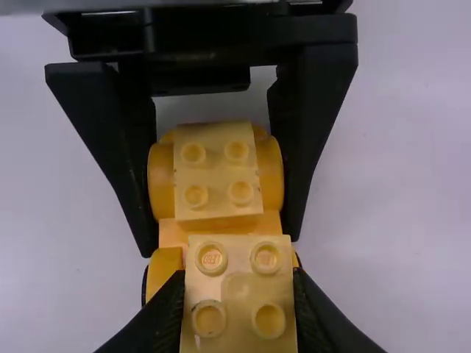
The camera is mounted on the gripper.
- camera-to-yellow block at [218, 170] distance: 109 mm
- width of the yellow block at [218, 170]: 31 mm
